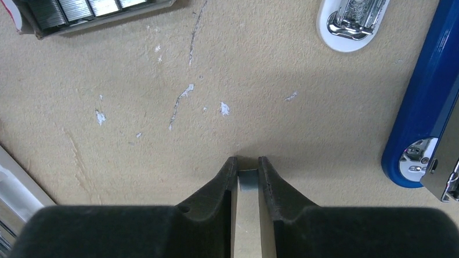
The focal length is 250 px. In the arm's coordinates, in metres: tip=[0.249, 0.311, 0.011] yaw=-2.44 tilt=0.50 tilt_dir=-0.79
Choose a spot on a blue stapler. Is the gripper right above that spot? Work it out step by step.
Blue stapler: at (436, 158)
Where the gripper would land: (248, 160)
Offset right in the picture ≈ 0.094 m
Offset up in the picture ≈ 0.015 m
Picture right, in the arm's axes = (cos(yaw), sin(yaw)) = (cos(-2.44), sin(-2.44)) = (-0.764, -0.645)
Picture up, in the arm's axes = (-sin(yaw), cos(yaw)) = (0.645, -0.764)
Move = offset right × picture right + offset up × picture up = 0.094 × (-0.764, -0.645) + 0.015 × (0.645, -0.764) = (-0.062, -0.072) m
Goal = tip + move = (0.249, 0.311) + (-0.062, -0.072) = (0.187, 0.239) m
Distance to move = √((-0.062)² + (-0.072)²) = 0.095 m
Lined up (within 0.02 m)? 0.095 ≥ 0.02, so no
